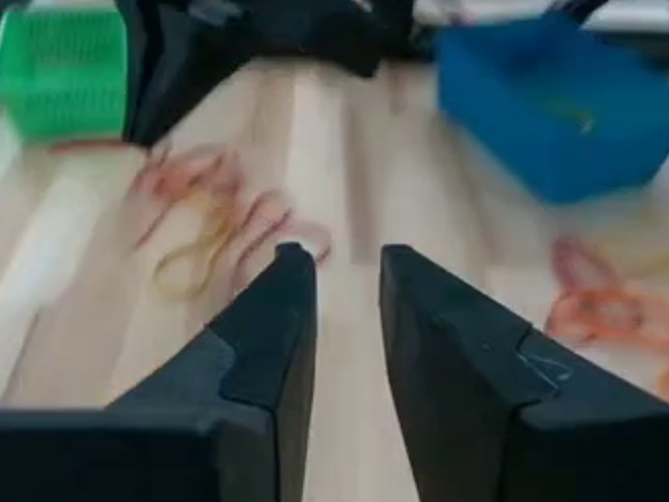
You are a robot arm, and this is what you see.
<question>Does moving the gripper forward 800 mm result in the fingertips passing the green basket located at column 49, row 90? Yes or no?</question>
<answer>Yes</answer>
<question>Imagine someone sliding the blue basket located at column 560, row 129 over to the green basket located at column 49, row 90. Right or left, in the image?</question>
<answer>left</answer>
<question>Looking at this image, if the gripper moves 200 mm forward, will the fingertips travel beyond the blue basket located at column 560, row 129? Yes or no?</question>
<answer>No</answer>
